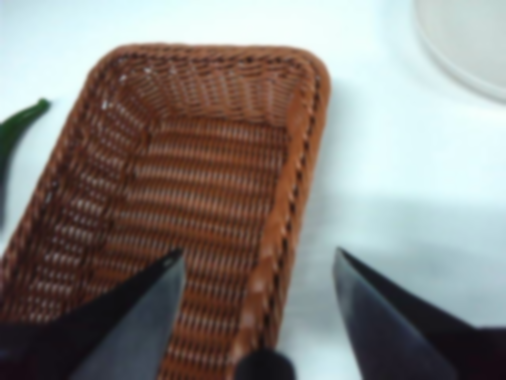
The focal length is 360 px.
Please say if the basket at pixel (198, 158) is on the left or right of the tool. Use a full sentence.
With the gripper as reference, the basket at pixel (198, 158) sits to the left.
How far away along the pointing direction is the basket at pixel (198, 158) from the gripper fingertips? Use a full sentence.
Looking down the gripper's axis, the fingertips are behind the basket at pixel (198, 158) by 18.0cm.
